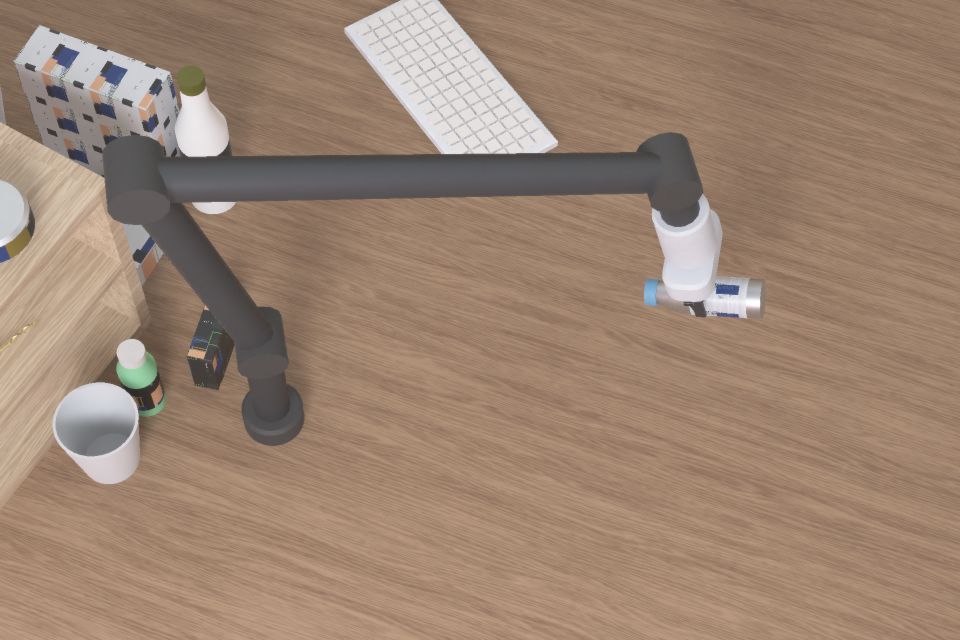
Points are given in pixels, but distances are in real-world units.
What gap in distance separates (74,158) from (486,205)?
0.502m

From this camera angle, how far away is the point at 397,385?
70.18 inches

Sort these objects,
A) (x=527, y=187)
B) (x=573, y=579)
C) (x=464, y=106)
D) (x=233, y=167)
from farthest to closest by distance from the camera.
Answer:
(x=464, y=106) > (x=573, y=579) > (x=527, y=187) > (x=233, y=167)

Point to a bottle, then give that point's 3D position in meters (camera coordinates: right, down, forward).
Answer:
[140,377], at (-0.369, 0.063, 1.678)

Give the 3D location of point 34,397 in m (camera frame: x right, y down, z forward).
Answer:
(-0.503, 0.087, 1.740)

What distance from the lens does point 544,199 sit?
1.917m

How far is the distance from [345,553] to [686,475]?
392 millimetres

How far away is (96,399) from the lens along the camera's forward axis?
1682 millimetres

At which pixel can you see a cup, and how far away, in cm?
(100, 431), 172.7 cm

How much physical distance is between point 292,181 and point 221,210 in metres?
0.569

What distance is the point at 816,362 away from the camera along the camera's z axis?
5.959ft

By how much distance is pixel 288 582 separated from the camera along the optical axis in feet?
5.451

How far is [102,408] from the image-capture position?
169.6 cm

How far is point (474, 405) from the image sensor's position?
177.3 centimetres

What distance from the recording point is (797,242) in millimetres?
1898

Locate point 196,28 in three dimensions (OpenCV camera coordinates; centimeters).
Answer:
(-37.3, -38.4, 203.1)

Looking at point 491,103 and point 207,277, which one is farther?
point 491,103

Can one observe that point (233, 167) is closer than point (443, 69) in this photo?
Yes

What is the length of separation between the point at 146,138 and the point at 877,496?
0.915 m
